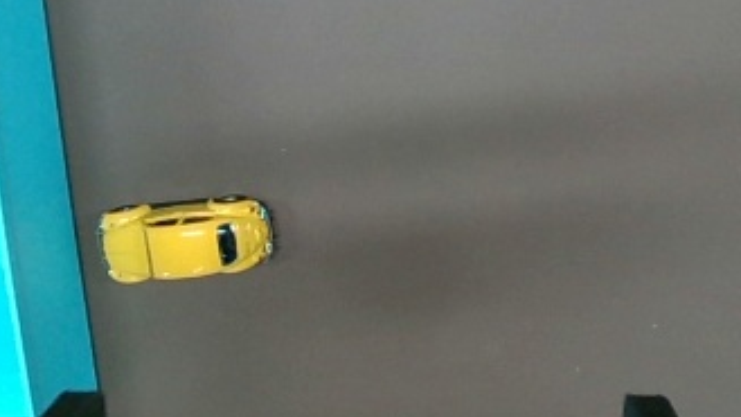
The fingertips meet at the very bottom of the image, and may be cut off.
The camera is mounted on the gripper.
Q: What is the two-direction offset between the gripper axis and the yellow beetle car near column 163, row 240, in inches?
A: 5.9 inches left, 2.7 inches down
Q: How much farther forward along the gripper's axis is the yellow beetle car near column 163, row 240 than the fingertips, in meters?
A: roughly 0.368 meters
